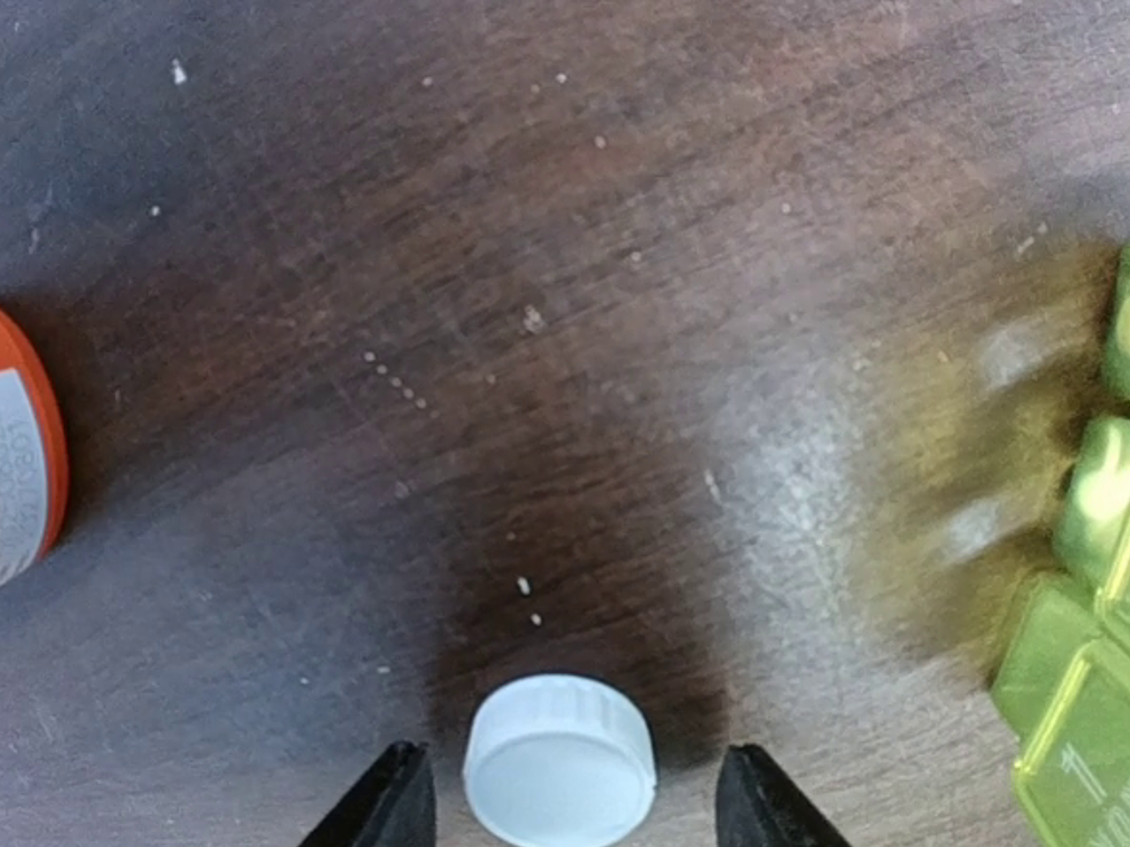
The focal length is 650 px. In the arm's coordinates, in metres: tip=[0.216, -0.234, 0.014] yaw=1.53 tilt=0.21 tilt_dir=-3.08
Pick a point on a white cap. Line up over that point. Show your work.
White cap: pixel (559, 770)
Spot straight below the gripper: (576, 777)
Error right in the image ≈ -0.002 m
Error up in the image ≈ 0.006 m
Image right, in the arm's axes = (cos(yaw), sin(yaw)) = (cos(1.53), sin(1.53)) = (0.041, 0.999)
Image up, in the arm's axes = (-sin(yaw), cos(yaw)) = (-0.999, 0.041)
Move = error right * image right + error up * image up = -0.002 * (0.041, 0.999) + 0.006 * (-0.999, 0.041) = (-0.006, -0.002) m
Target = tip + move = (0.216, -0.234) + (-0.006, -0.002) = (0.210, -0.236) m
Length of the move = sqrt((-0.006)^2 + (-0.002)^2) = 0.006 m
Lined up already (within 0.02 m)? 0.006 < 0.02, so yes
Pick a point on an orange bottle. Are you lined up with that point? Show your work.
Orange bottle: pixel (2, 461)
Spot straight below the gripper: (576, 777)
Error right in the image ≈ -0.086 m
Error up in the image ≈ 0.054 m
Image right, in the arm's axes = (cos(yaw), sin(yaw)) = (cos(1.53), sin(1.53)) = (0.041, 0.999)
Image up, in the arm's axes = (-sin(yaw), cos(yaw)) = (-0.999, 0.041)
Move = error right * image right + error up * image up = -0.086 * (0.041, 0.999) + 0.054 * (-0.999, 0.041) = (-0.057, -0.084) m
Target = tip + move = (0.216, -0.234) + (-0.057, -0.084) = (0.159, -0.318) m
Length of the move = sqrt((-0.057)^2 + (-0.084)^2) = 0.102 m
Lined up (within 0.02 m)? 0.102 >= 0.02, so no
